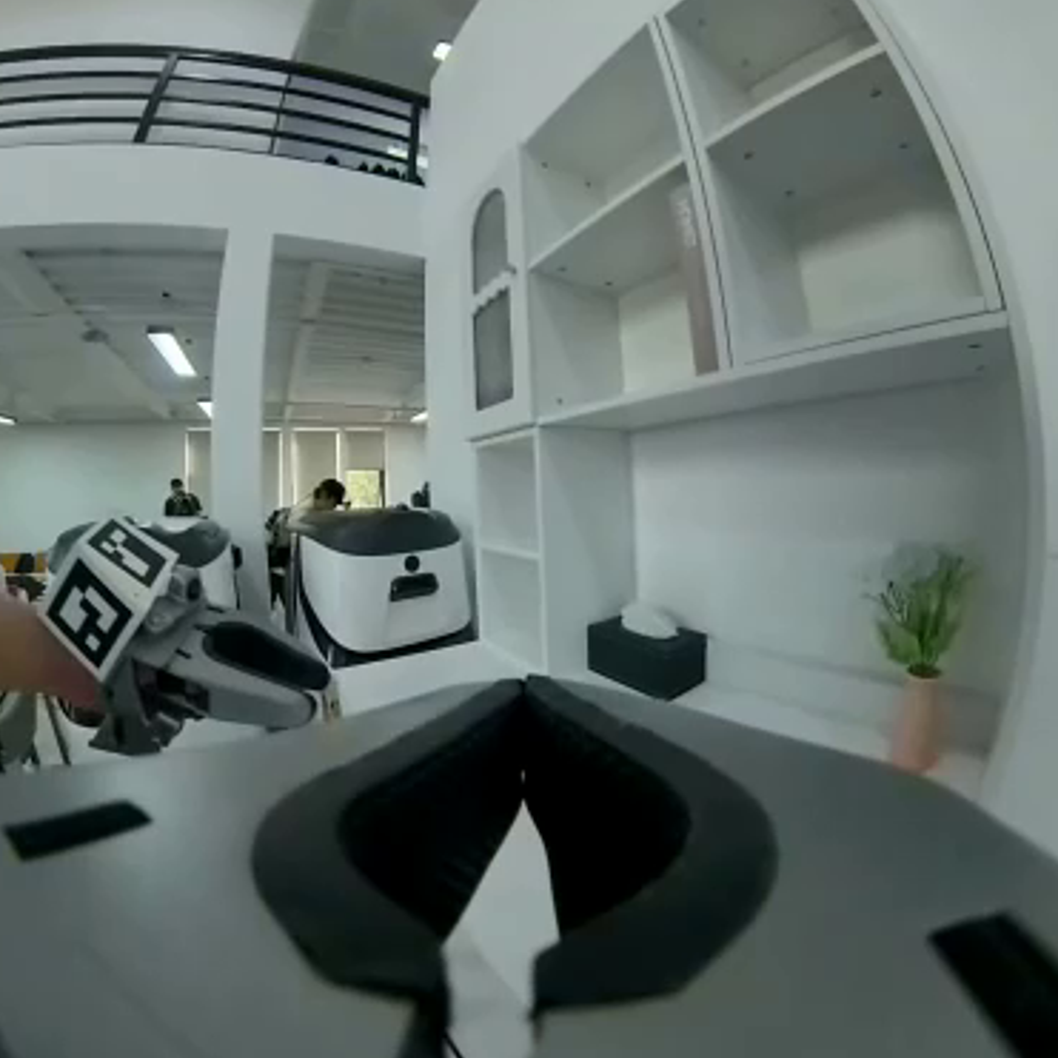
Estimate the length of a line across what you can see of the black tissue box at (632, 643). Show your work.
Real size ≈ 23.8 cm
Edges: (588, 626), (705, 672)
Apparent size = √((705 - 588)² + (672 - 626)²) = 126 px
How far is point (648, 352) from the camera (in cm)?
86.5
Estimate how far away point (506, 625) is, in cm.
102.7
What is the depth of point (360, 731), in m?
0.077
